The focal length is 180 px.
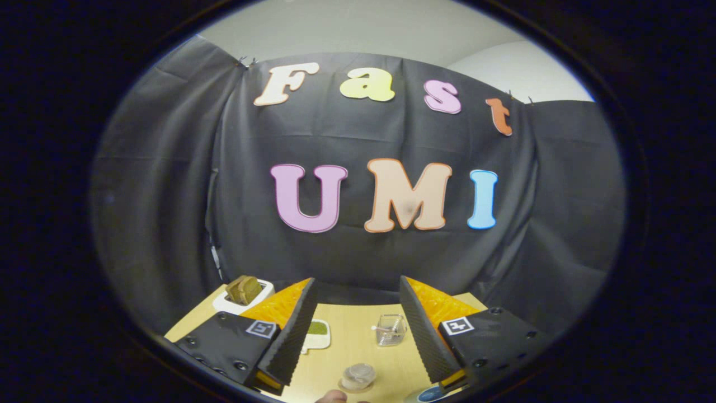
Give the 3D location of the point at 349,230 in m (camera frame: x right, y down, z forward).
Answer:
(-0.051, 0.098, 0.693)

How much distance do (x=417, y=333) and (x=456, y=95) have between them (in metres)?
1.07

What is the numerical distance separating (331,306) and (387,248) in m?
0.34

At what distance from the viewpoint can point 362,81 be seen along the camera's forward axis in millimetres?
622

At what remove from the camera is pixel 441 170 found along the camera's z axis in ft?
2.29

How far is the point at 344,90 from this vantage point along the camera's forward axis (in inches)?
24.34

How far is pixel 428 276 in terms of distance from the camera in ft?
2.52

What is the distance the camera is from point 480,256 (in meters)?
0.79

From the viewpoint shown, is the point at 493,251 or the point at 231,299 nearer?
the point at 231,299

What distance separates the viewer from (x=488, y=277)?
0.85 meters

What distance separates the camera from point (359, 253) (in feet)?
2.33

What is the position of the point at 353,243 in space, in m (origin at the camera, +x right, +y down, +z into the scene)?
(-0.034, 0.158, 0.703)

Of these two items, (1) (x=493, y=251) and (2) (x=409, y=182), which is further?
(1) (x=493, y=251)

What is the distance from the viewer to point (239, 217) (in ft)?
2.06

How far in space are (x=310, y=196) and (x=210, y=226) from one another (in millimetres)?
481

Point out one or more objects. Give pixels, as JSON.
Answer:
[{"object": "table", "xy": [352, 347]}]

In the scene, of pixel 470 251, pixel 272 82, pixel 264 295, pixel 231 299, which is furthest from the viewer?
pixel 470 251

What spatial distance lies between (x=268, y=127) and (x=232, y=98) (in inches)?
12.47
